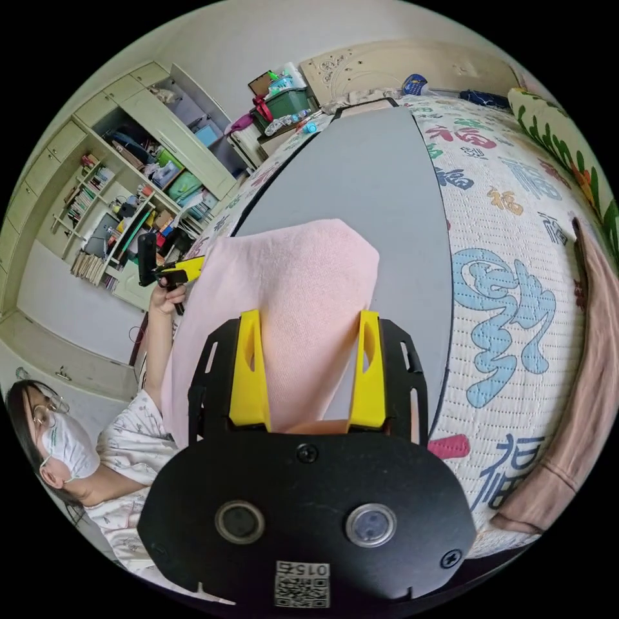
If you measured from the camera, would the point at (435, 300) or the point at (222, 160) be closer? Reply in plain English.
=> That would be the point at (435, 300).
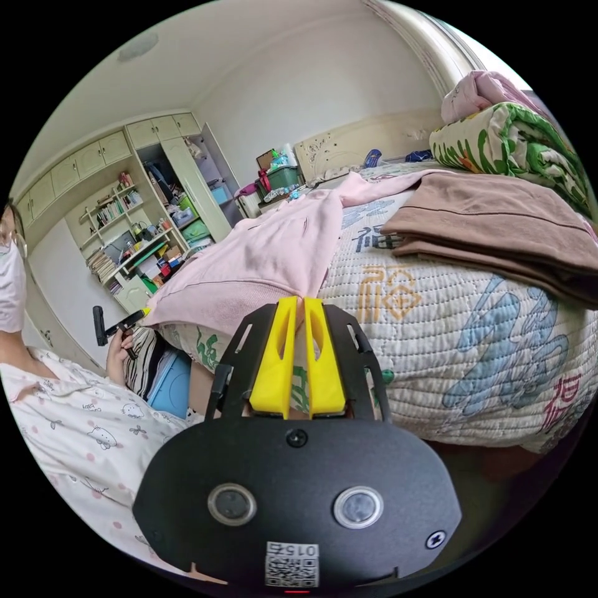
If you measured from the camera, would the point at (440, 366) or the point at (420, 292) be closer? Reply in plain English.
=> That would be the point at (440, 366).
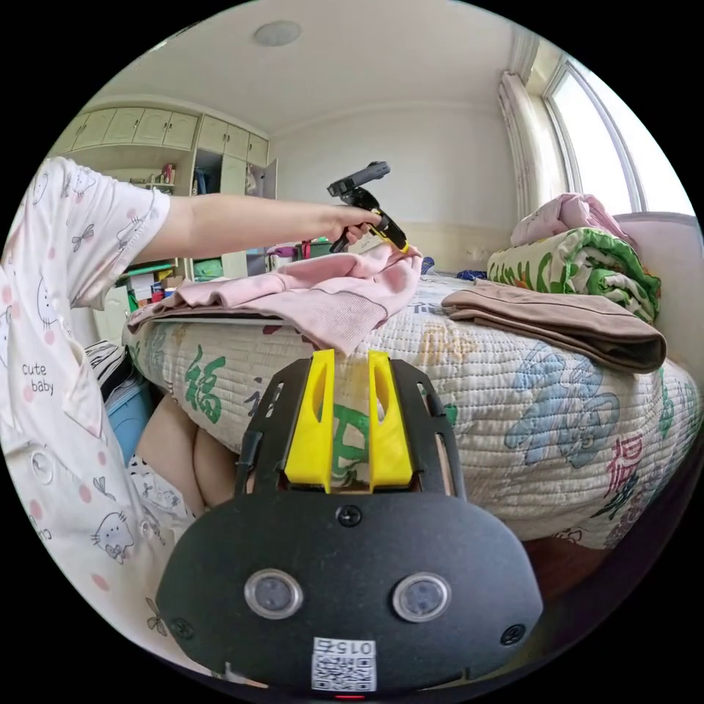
If you measured from the camera, would the point at (461, 269) or the point at (489, 465) be closer? Reply in plain English.
=> That would be the point at (489, 465).
